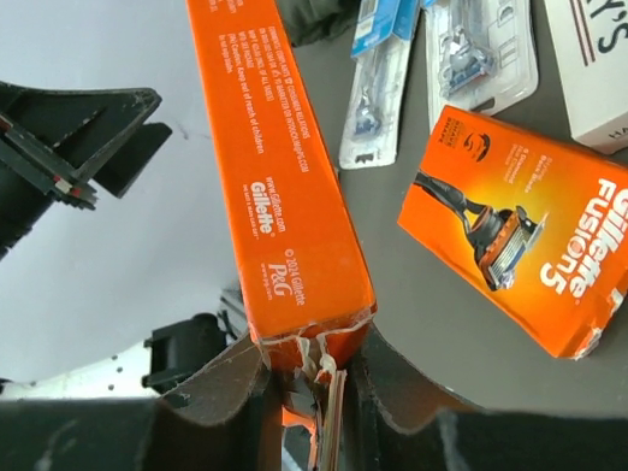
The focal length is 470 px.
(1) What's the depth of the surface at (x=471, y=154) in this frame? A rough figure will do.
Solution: Approx. 13 inches.
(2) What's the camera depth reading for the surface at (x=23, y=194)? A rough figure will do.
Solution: Approx. 13 inches.
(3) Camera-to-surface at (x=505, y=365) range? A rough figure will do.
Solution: Approx. 12 inches.
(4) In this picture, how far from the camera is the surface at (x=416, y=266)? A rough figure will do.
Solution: Approx. 15 inches.
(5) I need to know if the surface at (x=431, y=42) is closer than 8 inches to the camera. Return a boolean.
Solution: False
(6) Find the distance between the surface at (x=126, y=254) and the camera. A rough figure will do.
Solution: Approx. 31 inches.
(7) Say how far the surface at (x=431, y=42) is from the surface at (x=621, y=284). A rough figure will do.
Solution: Approx. 11 inches.
